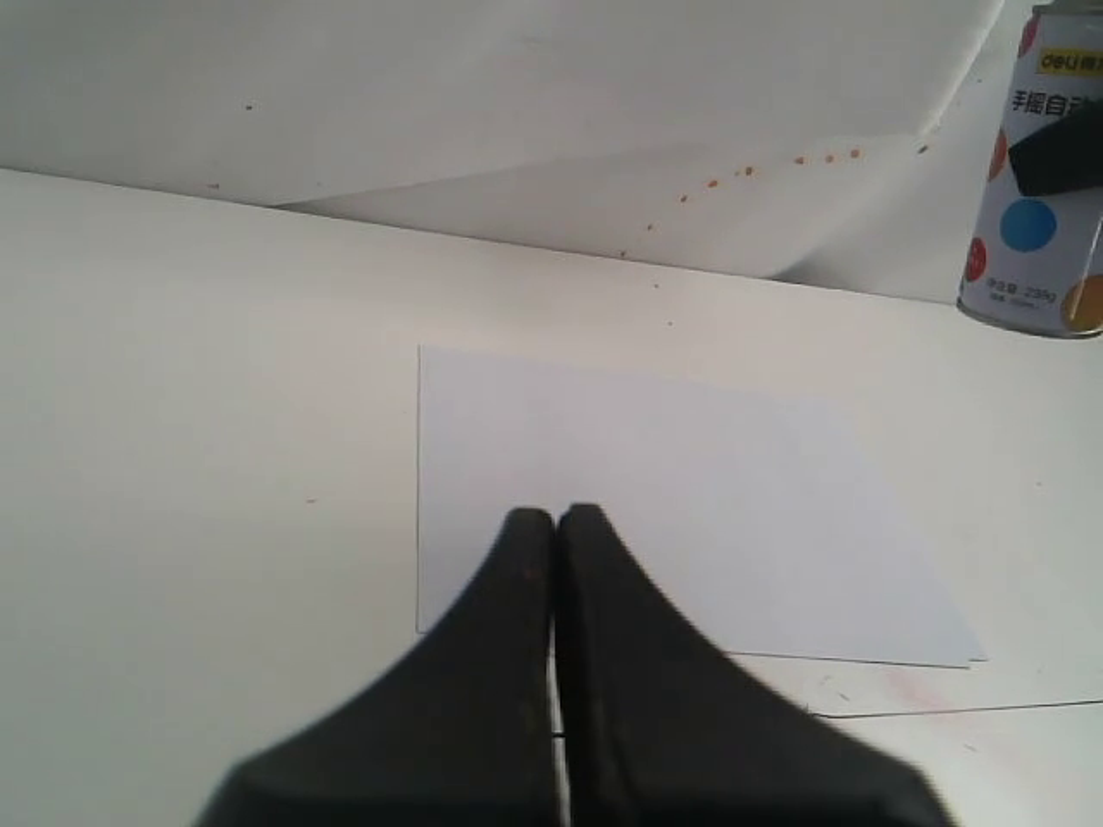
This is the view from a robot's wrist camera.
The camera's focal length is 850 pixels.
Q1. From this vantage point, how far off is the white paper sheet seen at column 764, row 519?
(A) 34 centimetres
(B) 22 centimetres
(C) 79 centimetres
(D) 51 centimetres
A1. (D) 51 centimetres

